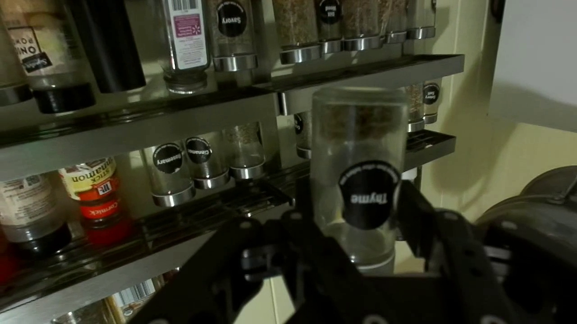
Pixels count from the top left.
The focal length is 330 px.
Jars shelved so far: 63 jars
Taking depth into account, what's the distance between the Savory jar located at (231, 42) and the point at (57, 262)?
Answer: I'd say 11.9 inches.
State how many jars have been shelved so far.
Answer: 63 jars
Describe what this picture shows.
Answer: A dark gripper holds a clear jar labelled Thyme in front of metal racks filled with spice jars and bottles.
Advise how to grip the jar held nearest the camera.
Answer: Gently but firmly around its sides
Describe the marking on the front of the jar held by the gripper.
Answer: Round black label with white lettering
